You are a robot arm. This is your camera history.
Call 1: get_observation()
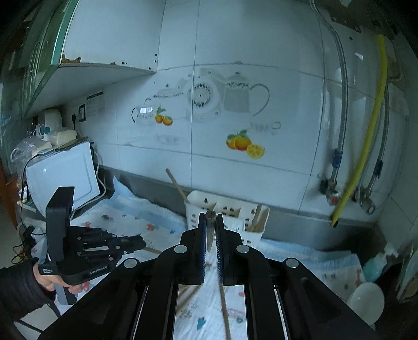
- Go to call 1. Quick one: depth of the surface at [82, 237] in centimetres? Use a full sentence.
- The distance from the camera to the surface at [82, 237] is 18.6 centimeters.
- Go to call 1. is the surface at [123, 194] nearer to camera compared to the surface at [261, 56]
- Nope
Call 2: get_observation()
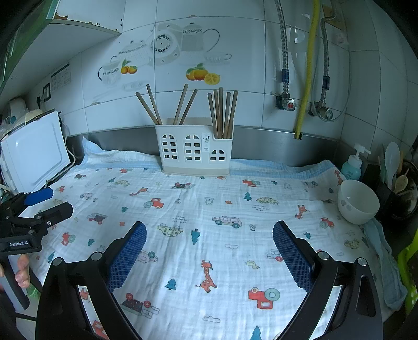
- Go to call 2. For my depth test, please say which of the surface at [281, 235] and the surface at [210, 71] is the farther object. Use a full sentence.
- Looking at the surface at [281, 235] and the surface at [210, 71], the one further back is the surface at [210, 71].
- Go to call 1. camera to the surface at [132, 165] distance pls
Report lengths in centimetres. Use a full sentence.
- Measured from the camera, the surface at [132, 165] is 56.1 centimeters away.
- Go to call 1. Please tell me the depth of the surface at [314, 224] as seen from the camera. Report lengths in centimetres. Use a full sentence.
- The estimated depth of the surface at [314, 224] from the camera is 36.6 centimeters.
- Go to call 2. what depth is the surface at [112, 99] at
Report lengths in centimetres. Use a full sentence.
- The distance between the lens and the surface at [112, 99] is 44.2 centimeters.
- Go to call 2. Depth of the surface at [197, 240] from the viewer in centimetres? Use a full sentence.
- The photo places the surface at [197, 240] at a depth of 26.0 centimeters.
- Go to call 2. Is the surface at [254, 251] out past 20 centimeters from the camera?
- Yep
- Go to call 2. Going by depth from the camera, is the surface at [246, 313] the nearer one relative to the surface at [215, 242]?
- Yep
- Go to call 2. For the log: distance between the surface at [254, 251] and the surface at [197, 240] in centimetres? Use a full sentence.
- A straight line from the surface at [254, 251] to the surface at [197, 240] would be 9.8 centimeters long.
